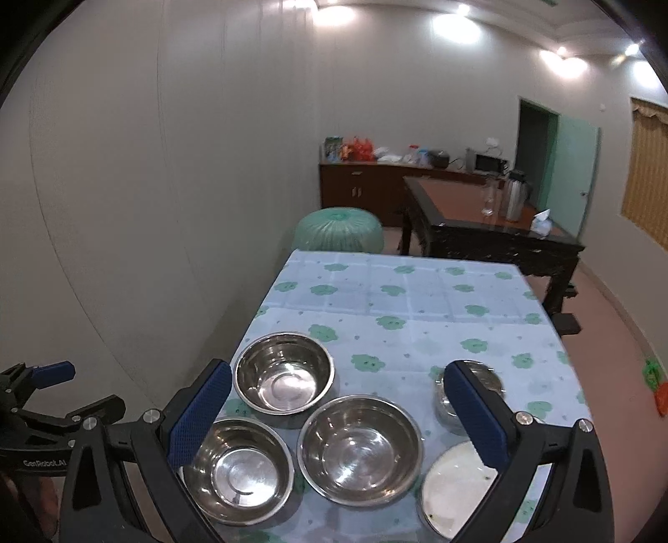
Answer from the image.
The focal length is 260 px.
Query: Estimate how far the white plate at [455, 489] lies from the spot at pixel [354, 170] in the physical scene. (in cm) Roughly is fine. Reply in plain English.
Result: The spot at pixel [354, 170] and the white plate at [455, 489] are 289 cm apart.
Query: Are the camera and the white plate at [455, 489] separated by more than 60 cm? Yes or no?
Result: no
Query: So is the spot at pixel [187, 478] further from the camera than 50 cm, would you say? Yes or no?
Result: no
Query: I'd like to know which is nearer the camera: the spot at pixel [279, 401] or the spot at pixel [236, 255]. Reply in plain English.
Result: Between the spot at pixel [279, 401] and the spot at pixel [236, 255], the one more in the foreground is the spot at pixel [279, 401].
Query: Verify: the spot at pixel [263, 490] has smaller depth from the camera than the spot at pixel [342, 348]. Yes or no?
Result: yes
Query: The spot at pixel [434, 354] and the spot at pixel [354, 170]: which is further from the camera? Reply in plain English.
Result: Of the spot at pixel [434, 354] and the spot at pixel [354, 170], the camera is farther from the spot at pixel [354, 170].
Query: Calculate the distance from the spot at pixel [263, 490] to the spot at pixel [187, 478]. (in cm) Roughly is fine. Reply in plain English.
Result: The direct distance between the spot at pixel [263, 490] and the spot at pixel [187, 478] works out to 12 cm.
